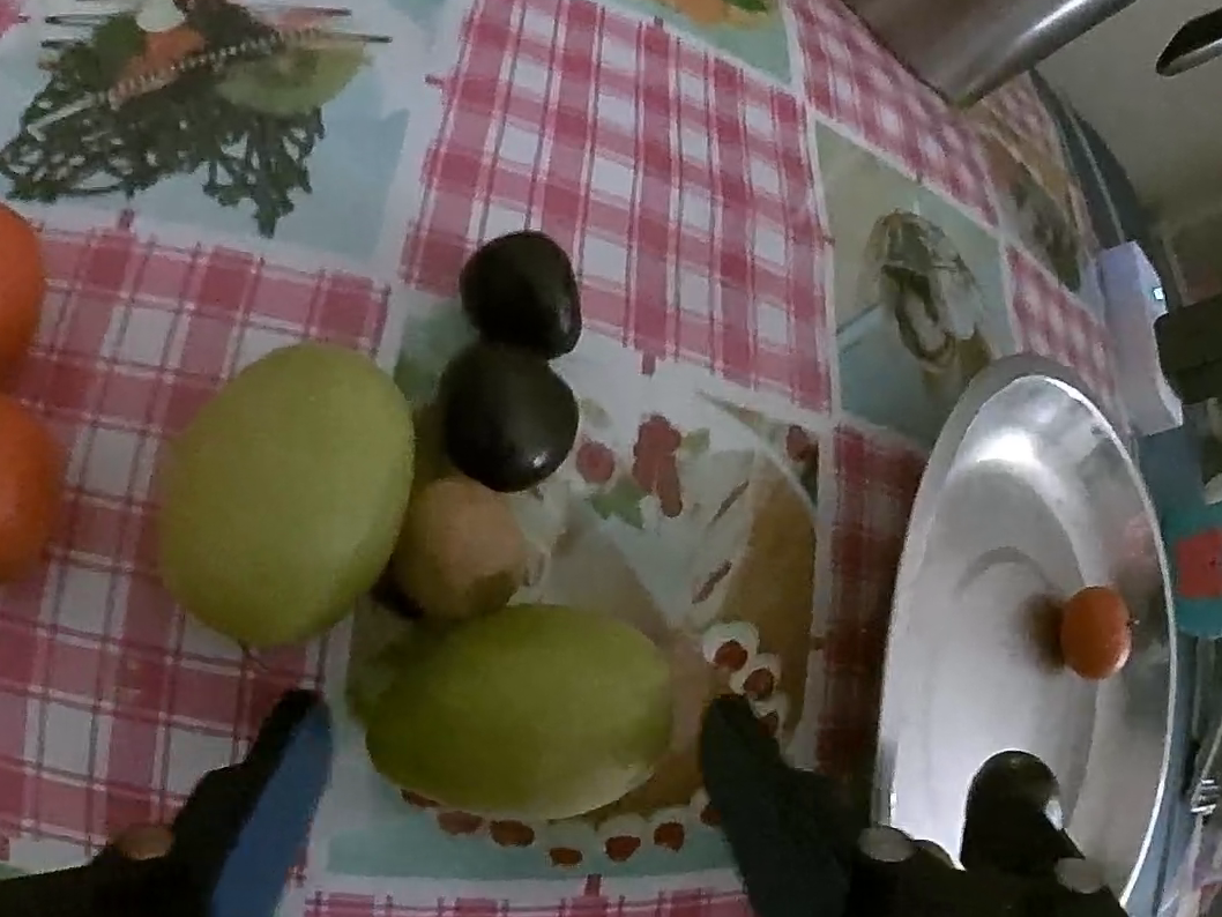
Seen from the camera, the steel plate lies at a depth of 8.7 inches.
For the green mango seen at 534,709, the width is 1.4 inches.
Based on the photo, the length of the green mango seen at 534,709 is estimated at 2.0 inches.
